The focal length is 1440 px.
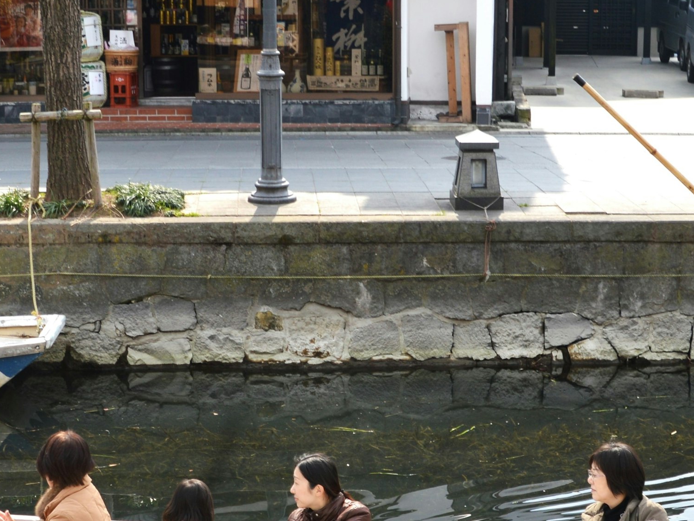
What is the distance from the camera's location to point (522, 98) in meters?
22.0

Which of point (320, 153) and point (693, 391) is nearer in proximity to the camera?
point (693, 391)

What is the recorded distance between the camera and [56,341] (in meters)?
11.8

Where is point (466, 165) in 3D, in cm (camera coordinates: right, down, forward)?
(105, -83, 1273)

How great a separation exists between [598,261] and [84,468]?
6.89 metres

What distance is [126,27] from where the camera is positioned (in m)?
20.7

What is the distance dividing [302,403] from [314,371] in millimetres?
941

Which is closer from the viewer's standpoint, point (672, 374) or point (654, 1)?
point (672, 374)

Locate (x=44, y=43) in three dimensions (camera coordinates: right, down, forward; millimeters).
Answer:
(-2660, -1895, 12765)

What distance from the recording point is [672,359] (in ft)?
41.2

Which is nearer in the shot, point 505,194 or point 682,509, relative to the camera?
point 682,509

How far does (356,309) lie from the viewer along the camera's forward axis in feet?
40.8

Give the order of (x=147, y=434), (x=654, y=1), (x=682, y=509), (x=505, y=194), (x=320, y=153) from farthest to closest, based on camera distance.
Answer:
(x=654, y=1) → (x=320, y=153) → (x=505, y=194) → (x=147, y=434) → (x=682, y=509)

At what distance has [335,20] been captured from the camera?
810 inches

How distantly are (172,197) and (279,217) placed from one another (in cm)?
114

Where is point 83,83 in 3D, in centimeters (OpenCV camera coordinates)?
(-235, -157, 1292)

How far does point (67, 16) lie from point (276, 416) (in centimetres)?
421

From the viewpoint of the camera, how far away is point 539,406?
11372mm

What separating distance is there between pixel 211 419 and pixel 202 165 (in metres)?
5.69

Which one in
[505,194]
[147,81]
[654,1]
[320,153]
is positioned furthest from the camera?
[654,1]

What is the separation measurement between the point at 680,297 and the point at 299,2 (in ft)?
31.8

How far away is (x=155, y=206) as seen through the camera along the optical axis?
12761mm

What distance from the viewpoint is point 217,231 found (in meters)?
12.3
